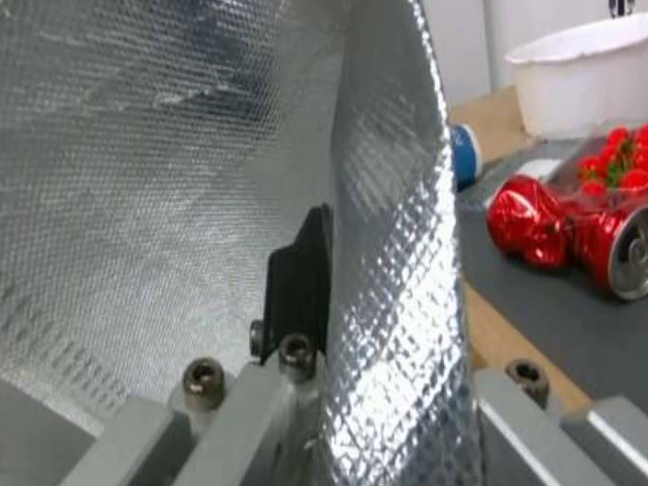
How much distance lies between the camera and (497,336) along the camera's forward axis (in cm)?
36.6

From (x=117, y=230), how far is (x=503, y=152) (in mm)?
632

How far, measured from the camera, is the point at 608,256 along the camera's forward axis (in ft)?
1.084

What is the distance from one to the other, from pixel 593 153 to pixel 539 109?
5.85 inches

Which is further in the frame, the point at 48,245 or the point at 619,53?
the point at 619,53

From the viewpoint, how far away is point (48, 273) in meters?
0.154

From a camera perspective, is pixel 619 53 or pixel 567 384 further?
pixel 619 53

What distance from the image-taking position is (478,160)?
59.5 centimetres

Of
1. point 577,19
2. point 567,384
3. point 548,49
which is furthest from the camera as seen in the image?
point 577,19

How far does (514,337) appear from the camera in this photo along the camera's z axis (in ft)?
1.178

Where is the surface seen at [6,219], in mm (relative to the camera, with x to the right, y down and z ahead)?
(-102, -6, 145)

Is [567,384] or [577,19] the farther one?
[577,19]

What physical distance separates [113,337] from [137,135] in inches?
2.14

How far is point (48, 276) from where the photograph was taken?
15.4 cm

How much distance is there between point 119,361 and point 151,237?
3.5 cm

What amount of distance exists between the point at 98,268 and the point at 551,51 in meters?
0.766

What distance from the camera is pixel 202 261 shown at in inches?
6.70

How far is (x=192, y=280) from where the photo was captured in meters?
0.170

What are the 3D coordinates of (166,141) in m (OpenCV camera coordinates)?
(-0.054, -0.026, 0.158)

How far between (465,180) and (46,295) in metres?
0.501

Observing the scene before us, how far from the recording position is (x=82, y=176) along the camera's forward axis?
151 millimetres

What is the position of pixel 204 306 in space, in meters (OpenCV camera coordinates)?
(-0.044, 0.017, 0.171)

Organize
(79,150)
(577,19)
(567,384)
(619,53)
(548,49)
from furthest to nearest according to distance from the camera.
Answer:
(577,19), (548,49), (619,53), (567,384), (79,150)
